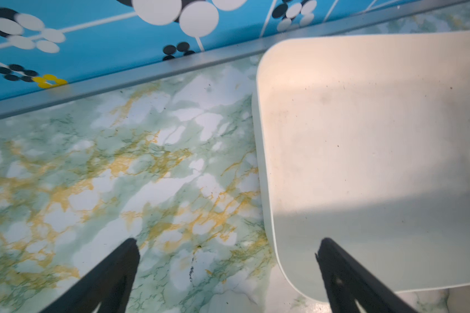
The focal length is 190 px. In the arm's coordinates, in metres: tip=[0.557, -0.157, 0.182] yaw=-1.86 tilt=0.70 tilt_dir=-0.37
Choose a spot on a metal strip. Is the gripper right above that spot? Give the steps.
Metal strip: pixel (122, 75)
Going straight down, the gripper lands at: (217, 211)
Error right in the picture ≈ -0.144 m
Error up in the picture ≈ 0.183 m
Picture right, in the arm's axes = (cos(yaw), sin(yaw)) = (cos(-1.86), sin(-1.86)) = (-0.285, -0.958)
Picture up, in the arm's axes = (-sin(yaw), cos(yaw)) = (0.958, -0.285)
Move = error right * picture right + error up * picture up = -0.144 * (-0.285, -0.958) + 0.183 * (0.958, -0.285) = (0.216, 0.086) m
Target = tip + move = (0.557, -0.157) + (0.216, 0.086) = (0.773, -0.071) m
Distance to move = sqrt(0.216^2 + 0.086^2) = 0.232 m
Lined up (within 0.02 m)? 0.232 >= 0.02, so no
